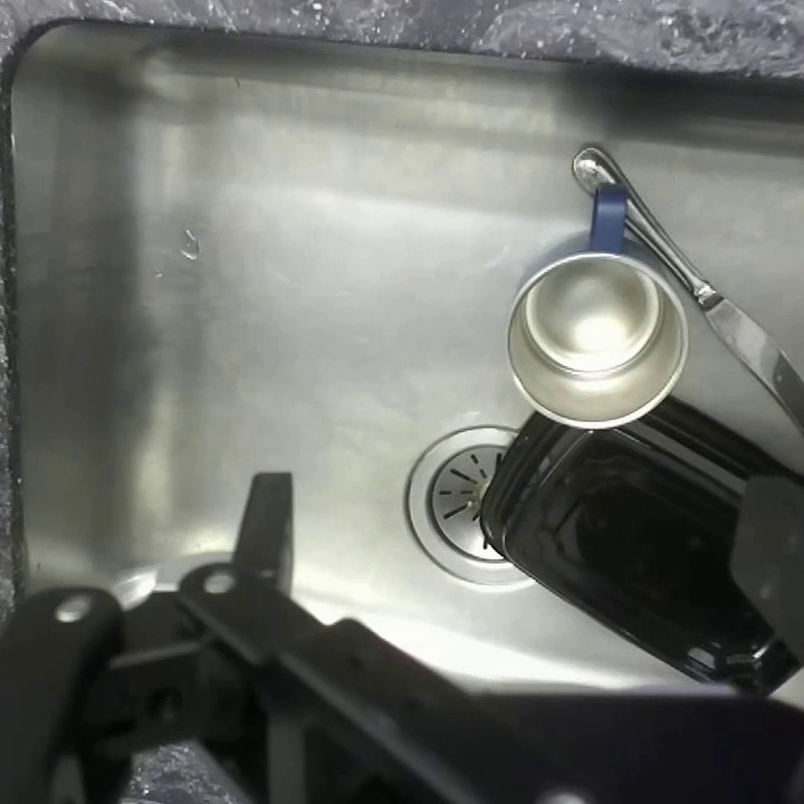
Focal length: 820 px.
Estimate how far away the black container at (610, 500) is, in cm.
49.6
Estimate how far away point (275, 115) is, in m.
0.51
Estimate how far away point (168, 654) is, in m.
0.11
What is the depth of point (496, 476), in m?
0.54
